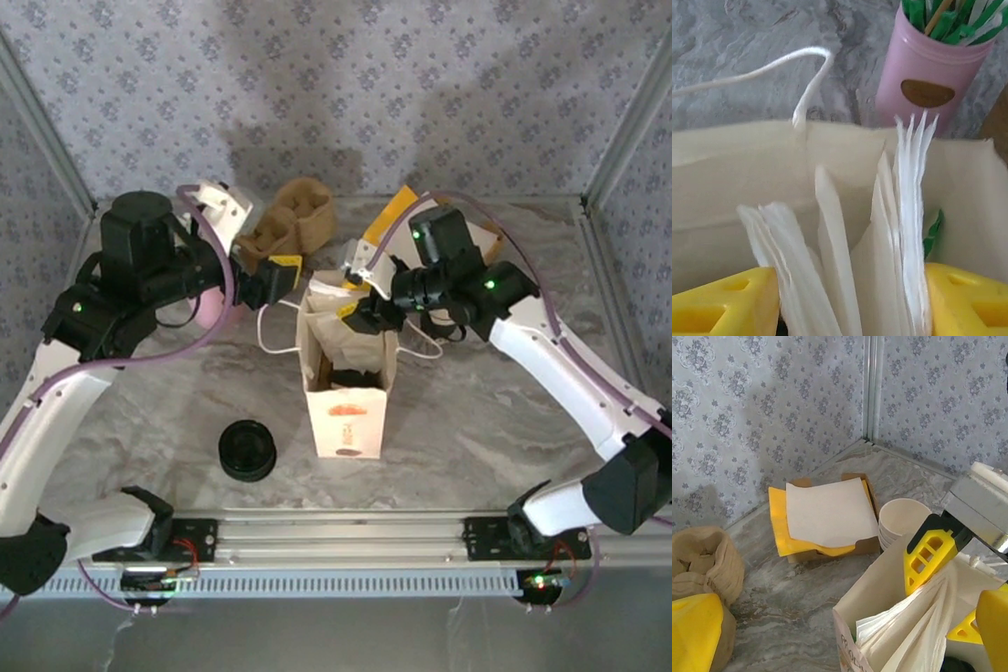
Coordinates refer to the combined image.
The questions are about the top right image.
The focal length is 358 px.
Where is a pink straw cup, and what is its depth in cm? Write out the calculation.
Location: (930, 78)
Endpoints: (884, 64), (965, 91)
Apparent size = √((965 - 884)² + (91 - 64)²) = 85 px
Physical size ≈ 9.5 cm
Depth = focal length × physical size / apparent size = 358 × 9.5 / 85 = 40.0 cm
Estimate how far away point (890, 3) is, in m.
0.599
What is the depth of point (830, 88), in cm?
49.0
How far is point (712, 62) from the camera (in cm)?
49.8
